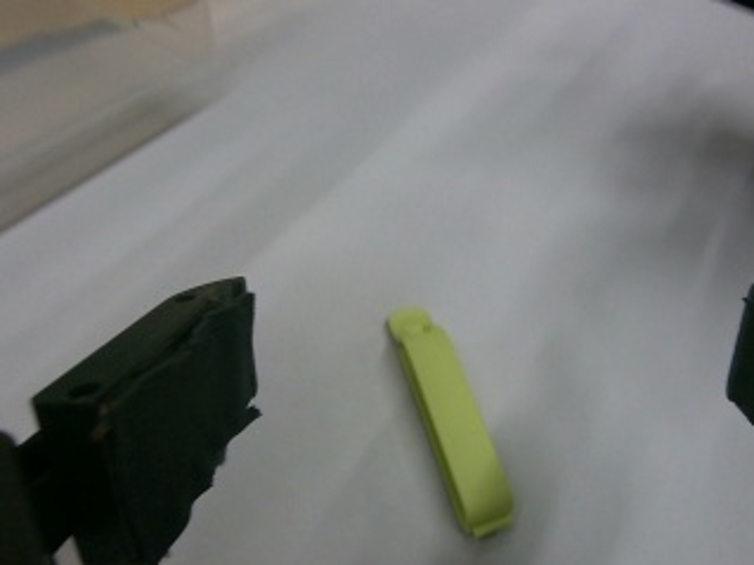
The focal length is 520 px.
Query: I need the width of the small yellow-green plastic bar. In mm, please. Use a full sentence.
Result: The real-world width of the small yellow-green plastic bar is close to 14 millimetres.
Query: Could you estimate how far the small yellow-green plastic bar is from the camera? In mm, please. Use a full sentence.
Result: The range from the camera to the small yellow-green plastic bar is 133 millimetres.
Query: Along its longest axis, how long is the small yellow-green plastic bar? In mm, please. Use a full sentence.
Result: The estimated length of the small yellow-green plastic bar is 68 millimetres.
